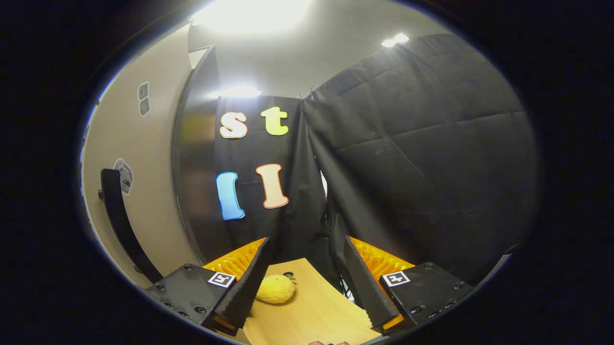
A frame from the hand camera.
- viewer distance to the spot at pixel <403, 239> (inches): 21.1
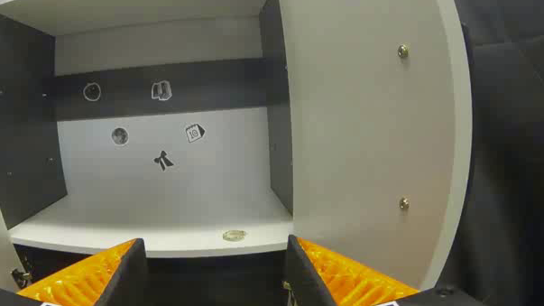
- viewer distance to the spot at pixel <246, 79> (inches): 23.6
